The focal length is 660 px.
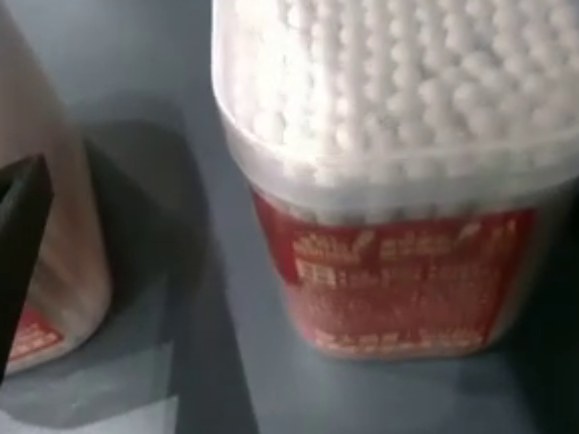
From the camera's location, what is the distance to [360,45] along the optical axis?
0.105 meters

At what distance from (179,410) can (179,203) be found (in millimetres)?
59

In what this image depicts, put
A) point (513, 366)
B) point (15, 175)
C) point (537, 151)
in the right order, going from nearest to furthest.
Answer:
1. point (537, 151)
2. point (15, 175)
3. point (513, 366)

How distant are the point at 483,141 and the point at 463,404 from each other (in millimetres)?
83

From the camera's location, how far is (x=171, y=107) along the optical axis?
209 mm

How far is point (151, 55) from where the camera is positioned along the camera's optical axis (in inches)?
8.78

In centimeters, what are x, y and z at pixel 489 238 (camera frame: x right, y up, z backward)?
(3.3, -0.4, -11.5)

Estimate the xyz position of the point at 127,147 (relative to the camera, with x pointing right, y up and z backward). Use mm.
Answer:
(-51, 21, -203)

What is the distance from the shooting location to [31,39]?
234 mm

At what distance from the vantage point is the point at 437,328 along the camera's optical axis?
147mm

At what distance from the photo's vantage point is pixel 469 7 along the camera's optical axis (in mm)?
106

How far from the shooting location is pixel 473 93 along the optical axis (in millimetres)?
96

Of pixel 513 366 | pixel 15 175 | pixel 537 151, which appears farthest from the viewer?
pixel 513 366

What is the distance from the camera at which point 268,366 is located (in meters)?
0.166

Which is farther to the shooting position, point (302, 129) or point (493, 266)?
point (493, 266)

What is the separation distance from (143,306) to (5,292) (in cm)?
7.4

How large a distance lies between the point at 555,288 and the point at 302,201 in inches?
3.56

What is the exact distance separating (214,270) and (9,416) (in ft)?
0.215

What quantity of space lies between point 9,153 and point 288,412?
88 millimetres

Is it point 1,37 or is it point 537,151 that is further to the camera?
point 1,37

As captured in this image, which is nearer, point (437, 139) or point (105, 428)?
point (437, 139)

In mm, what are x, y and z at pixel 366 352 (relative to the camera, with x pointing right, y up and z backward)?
(17, -32, -158)

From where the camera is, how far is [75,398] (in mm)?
169
